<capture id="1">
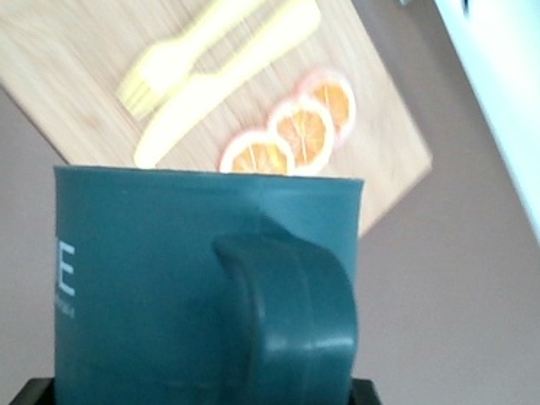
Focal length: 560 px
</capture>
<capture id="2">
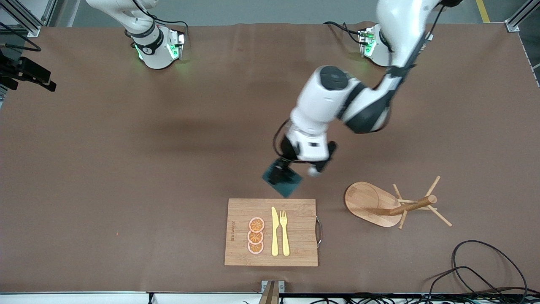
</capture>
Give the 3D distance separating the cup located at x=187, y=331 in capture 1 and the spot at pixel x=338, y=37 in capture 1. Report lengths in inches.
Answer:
14.3 inches.
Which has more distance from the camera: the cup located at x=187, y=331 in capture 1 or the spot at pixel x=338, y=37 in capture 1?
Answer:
The spot at pixel x=338, y=37 in capture 1.
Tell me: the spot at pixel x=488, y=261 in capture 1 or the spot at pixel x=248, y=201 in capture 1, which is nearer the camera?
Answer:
The spot at pixel x=248, y=201 in capture 1.
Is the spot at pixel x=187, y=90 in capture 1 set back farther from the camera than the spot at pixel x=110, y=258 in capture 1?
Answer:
Yes.
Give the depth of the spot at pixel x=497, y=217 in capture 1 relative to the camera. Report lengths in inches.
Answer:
22.8 inches.
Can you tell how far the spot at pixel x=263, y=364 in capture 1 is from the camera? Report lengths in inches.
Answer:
3.8 inches.
